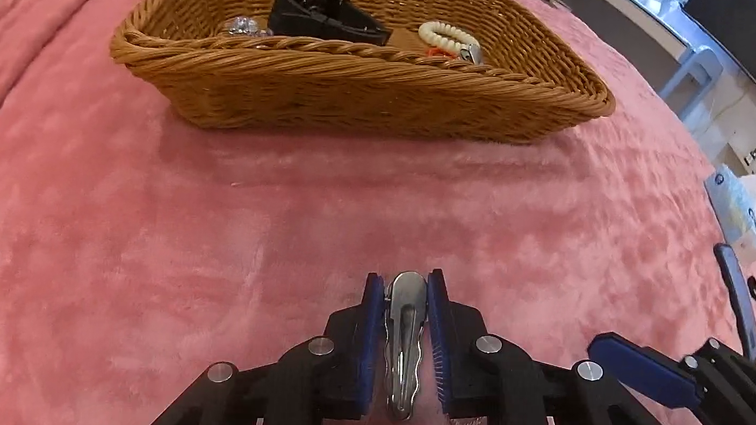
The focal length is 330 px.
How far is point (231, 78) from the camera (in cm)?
10.7
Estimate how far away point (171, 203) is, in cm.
11.6
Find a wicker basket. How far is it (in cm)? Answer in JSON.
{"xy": [353, 93], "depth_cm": 13.9}
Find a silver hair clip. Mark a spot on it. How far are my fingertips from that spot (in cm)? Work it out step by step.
Where the fingertips would meet: at (405, 288), depth ≈ 13.1 cm
Silver hair clip: at (404, 345), depth ≈ 10.9 cm
Ahead = object depth - fingertip depth = 10.9 - 13.1 = -2.2 cm
Right of the fingertips ≈ 0.0 cm
Down from the fingertips ≈ 1.6 cm
Distance = √(ahead² + right² + down²) = √((-2.2)² + 0.0² + 1.6²) = 2.7 cm
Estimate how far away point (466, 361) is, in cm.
7.5
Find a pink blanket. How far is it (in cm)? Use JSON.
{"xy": [192, 249], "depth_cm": 10.9}
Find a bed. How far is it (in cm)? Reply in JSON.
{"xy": [138, 249], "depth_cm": 9.9}
